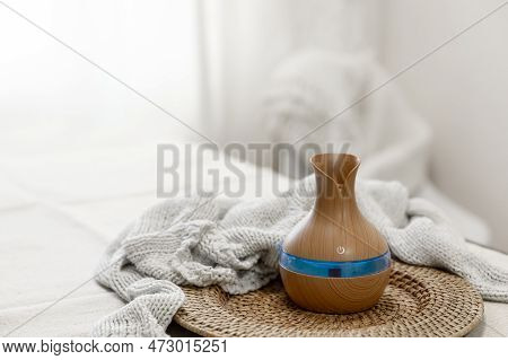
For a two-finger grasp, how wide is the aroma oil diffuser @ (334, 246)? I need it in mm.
96 mm
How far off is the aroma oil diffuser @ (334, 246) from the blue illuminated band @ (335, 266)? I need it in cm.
1.9 cm
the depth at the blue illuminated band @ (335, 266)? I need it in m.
0.964 m
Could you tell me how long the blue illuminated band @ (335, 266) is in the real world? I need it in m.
0.098 m
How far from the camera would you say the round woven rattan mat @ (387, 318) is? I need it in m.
0.980 m
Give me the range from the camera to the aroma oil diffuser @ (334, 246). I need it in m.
0.970 m
